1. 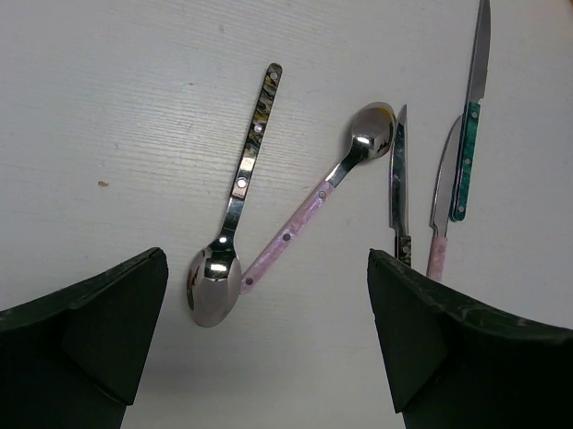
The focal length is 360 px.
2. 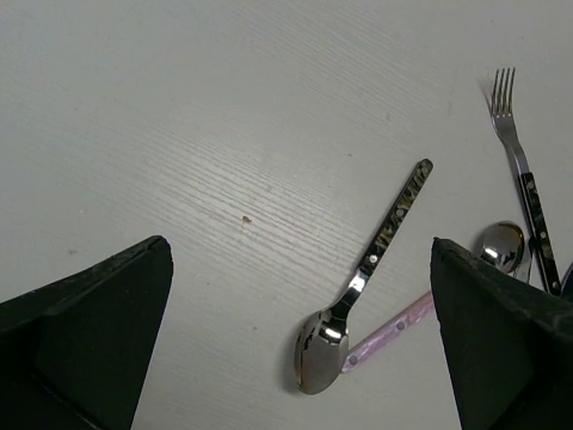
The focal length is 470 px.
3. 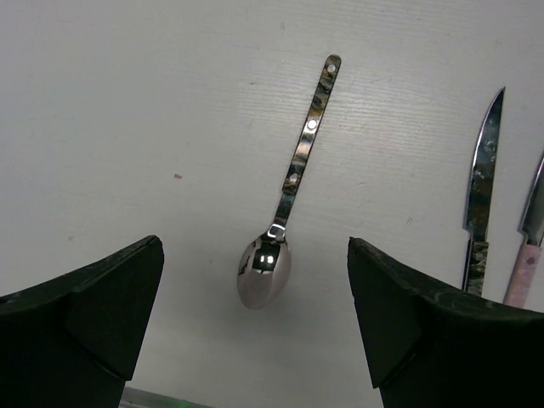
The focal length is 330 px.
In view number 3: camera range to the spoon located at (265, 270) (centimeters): 26.0
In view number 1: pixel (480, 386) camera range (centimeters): 6.5
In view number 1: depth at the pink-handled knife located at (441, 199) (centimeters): 34.4
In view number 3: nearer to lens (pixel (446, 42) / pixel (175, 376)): pixel (446, 42)
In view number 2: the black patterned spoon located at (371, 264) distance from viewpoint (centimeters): 36.2
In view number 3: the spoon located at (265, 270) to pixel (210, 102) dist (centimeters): 14.7
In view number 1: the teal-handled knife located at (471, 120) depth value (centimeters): 34.9
